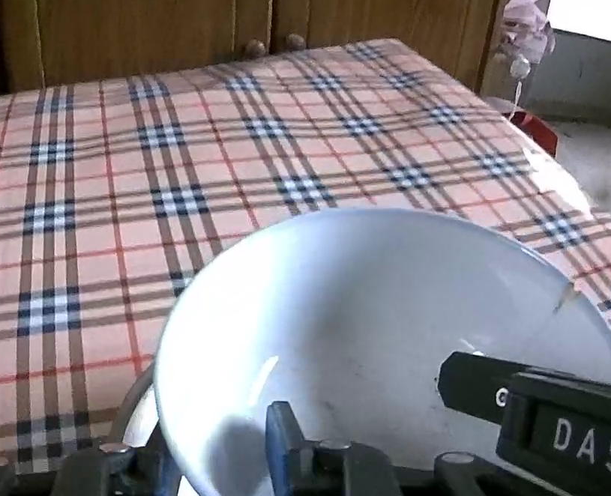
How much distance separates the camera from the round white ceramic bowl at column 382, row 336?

185 mm

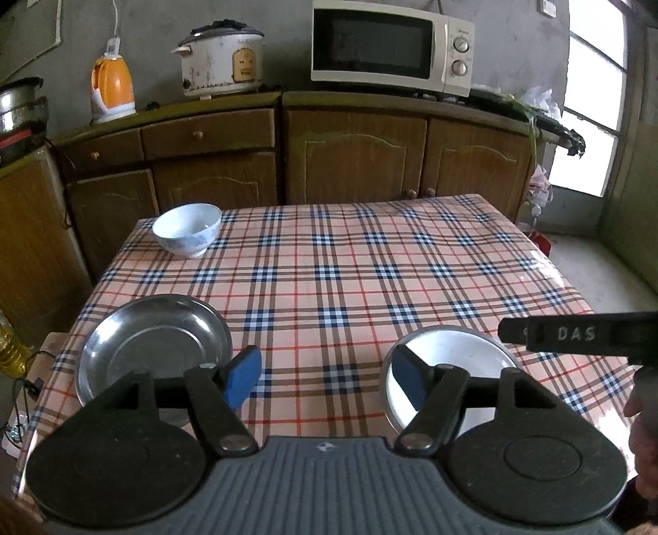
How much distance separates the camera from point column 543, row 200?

971 mm

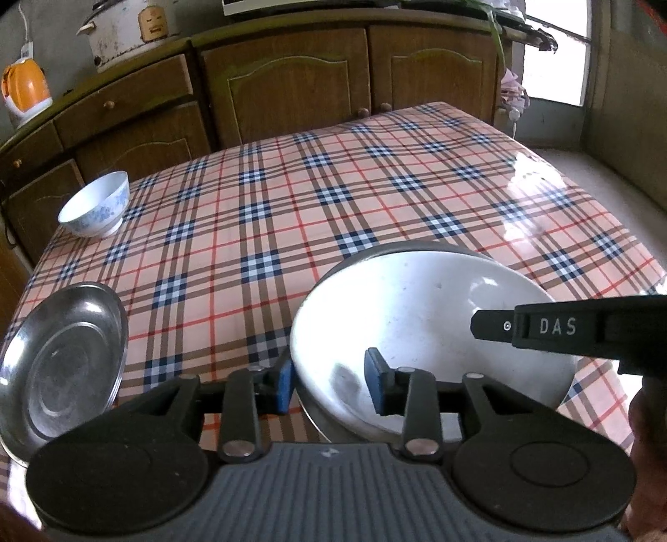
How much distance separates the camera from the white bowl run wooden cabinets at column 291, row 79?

573 mm

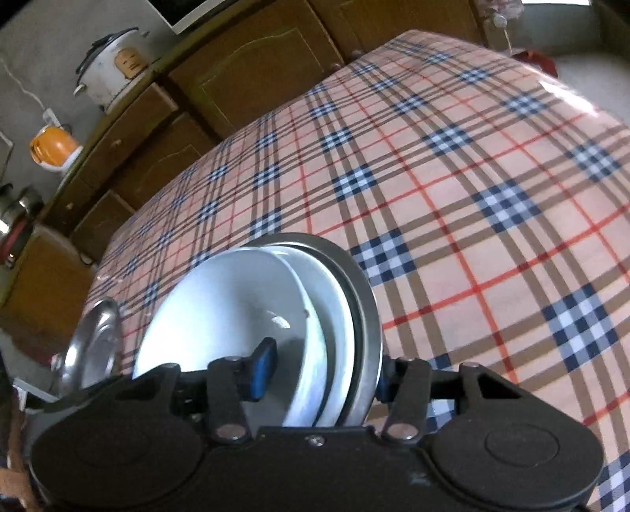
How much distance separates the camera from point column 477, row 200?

186 mm

